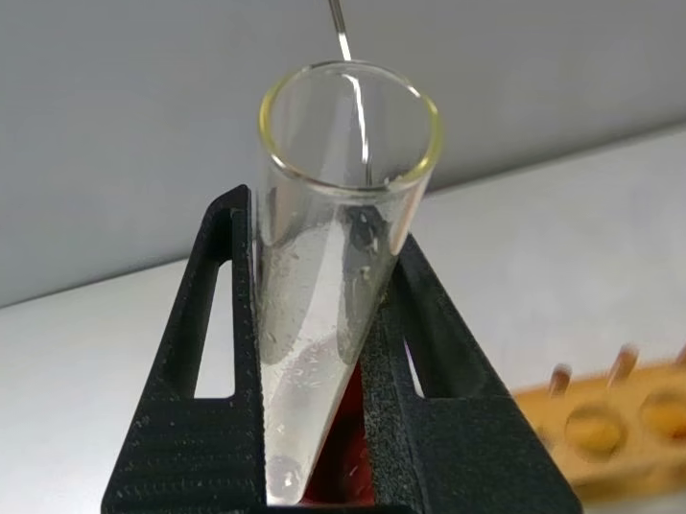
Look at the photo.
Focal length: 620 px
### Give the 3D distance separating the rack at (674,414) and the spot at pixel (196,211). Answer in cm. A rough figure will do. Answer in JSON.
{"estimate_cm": 30}

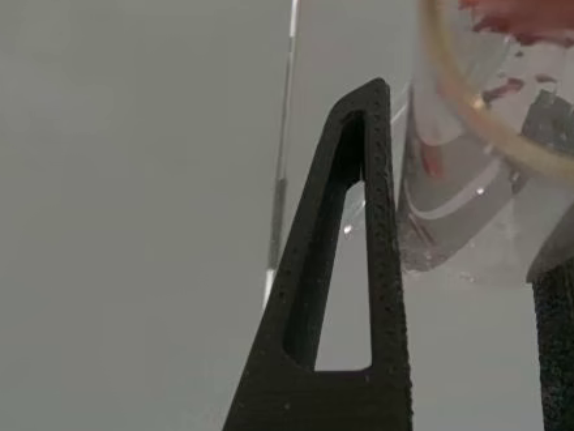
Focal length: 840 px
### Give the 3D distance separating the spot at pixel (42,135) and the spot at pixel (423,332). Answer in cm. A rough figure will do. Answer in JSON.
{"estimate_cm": 21}

